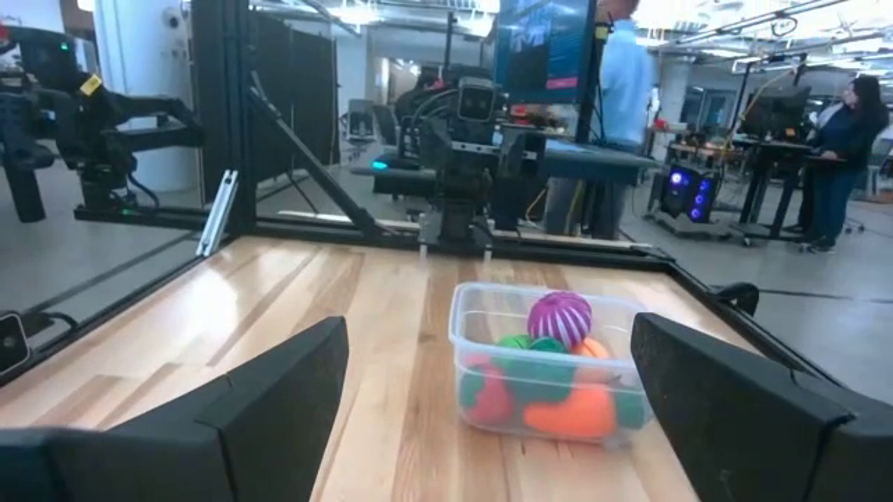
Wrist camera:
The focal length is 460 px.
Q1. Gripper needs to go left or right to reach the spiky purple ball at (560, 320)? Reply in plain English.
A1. Right, that's it.

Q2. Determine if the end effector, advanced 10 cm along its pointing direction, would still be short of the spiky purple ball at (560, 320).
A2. Yes

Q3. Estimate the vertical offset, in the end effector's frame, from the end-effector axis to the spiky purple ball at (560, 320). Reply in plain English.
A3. You'd move 12.5 cm down.

